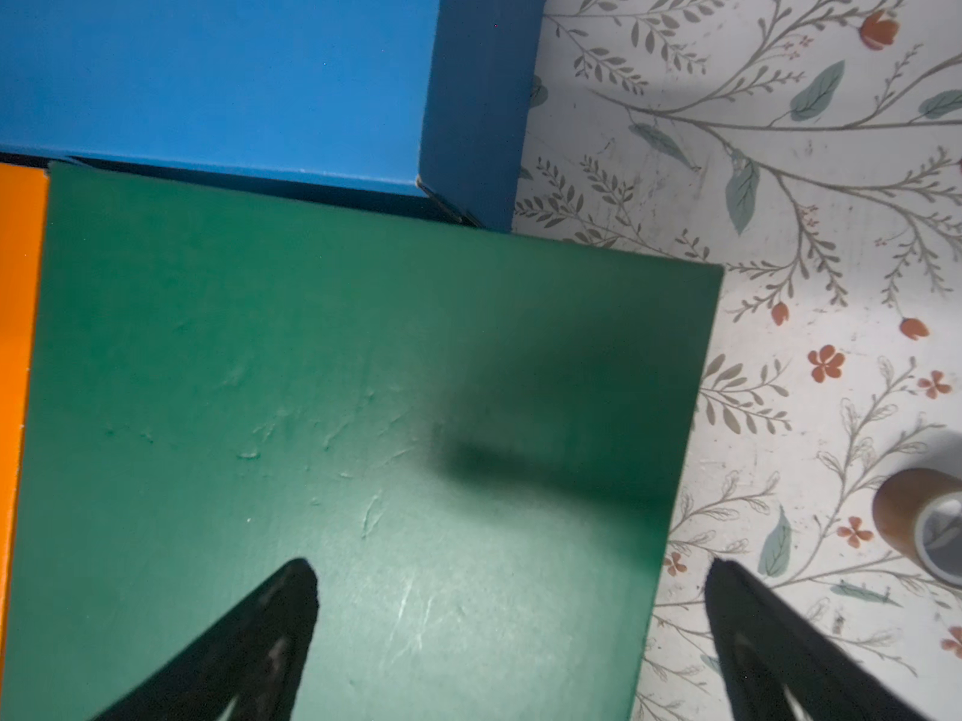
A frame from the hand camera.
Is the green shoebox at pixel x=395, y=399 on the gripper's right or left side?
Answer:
Left
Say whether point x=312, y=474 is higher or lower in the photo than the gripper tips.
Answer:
Higher
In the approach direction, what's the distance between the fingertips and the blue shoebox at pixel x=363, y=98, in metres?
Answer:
0.087 m
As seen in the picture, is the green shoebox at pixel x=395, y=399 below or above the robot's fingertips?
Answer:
Above
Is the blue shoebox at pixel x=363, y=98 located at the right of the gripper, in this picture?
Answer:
No
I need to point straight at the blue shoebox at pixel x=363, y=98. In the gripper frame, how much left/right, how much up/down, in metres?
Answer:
0.050 m to the left / 0.098 m up
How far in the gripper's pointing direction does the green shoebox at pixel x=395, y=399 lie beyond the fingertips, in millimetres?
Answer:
47 mm
